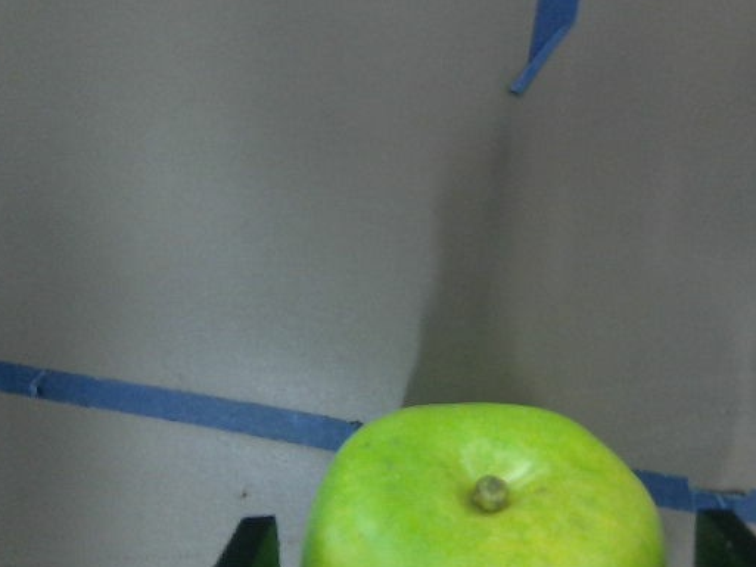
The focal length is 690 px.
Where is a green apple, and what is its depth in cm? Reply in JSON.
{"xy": [466, 517], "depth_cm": 13.1}
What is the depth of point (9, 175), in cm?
19.7
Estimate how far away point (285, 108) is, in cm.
18.1
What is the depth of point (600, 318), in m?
0.179
